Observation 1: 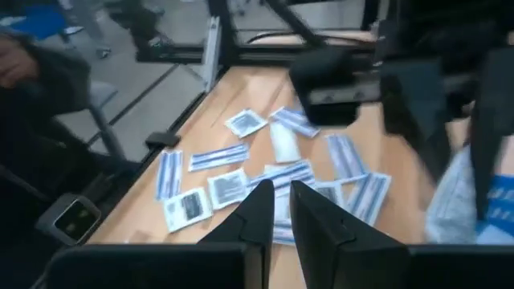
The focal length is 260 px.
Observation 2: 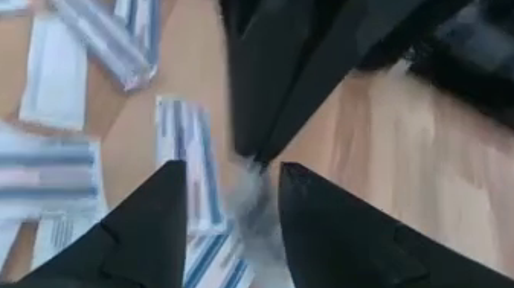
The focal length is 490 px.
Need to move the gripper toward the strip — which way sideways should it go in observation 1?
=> right
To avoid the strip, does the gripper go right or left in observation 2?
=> right
